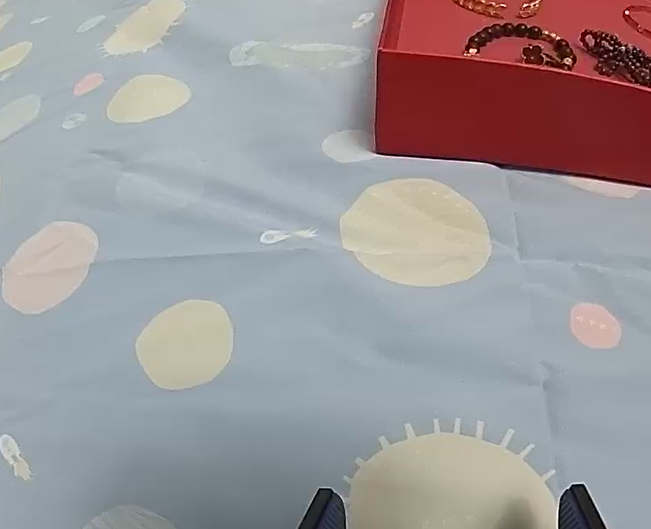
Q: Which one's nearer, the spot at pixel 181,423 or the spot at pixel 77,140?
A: The spot at pixel 181,423
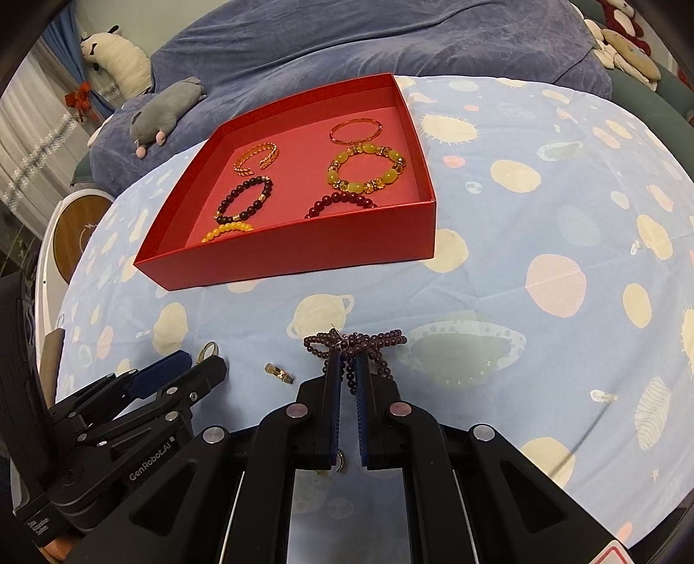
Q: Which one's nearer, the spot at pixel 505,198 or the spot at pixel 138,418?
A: The spot at pixel 138,418
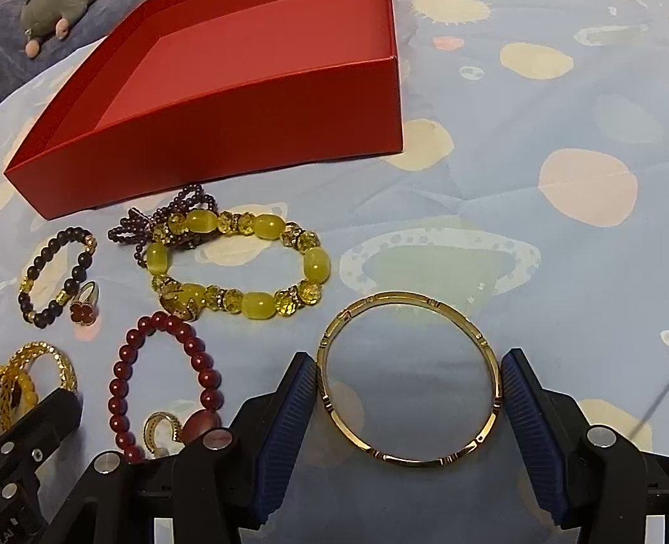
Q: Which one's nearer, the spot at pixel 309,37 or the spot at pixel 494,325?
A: The spot at pixel 494,325
